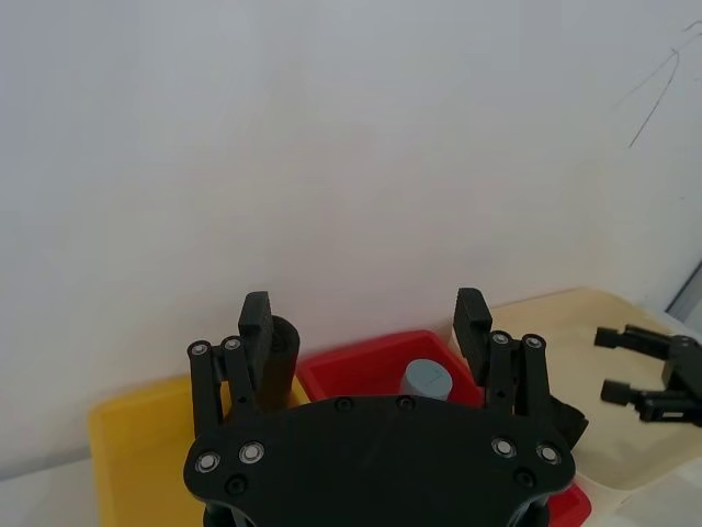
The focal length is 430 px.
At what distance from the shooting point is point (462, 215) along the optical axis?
0.469 m

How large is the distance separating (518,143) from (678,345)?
0.776ft

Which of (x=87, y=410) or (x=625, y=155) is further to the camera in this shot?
(x=625, y=155)

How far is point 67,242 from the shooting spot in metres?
0.304

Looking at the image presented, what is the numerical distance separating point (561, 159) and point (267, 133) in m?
0.352

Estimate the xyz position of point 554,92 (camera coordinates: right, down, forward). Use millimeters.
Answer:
(206, -173, 432)

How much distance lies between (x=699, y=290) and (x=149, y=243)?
100.3 centimetres

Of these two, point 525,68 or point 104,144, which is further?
point 525,68

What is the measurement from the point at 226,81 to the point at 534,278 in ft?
1.633

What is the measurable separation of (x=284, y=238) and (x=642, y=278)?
70.5 cm

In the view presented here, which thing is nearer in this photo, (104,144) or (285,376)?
(104,144)

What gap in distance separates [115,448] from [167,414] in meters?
0.049

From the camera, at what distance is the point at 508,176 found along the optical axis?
0.469 meters

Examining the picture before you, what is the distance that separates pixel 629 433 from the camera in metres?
0.588

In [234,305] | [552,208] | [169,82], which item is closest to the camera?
[169,82]

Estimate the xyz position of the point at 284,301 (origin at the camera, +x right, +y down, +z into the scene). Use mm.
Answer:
(-64, 36, 423)

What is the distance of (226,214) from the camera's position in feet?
1.135

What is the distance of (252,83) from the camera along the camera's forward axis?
0.986 ft

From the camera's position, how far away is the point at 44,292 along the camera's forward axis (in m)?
0.318

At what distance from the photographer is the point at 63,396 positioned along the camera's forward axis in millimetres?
376

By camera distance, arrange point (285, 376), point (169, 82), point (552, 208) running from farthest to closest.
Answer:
point (552, 208), point (285, 376), point (169, 82)

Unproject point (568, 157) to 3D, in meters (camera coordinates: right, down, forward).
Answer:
(0.254, -0.124, 0.499)

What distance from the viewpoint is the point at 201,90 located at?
289mm
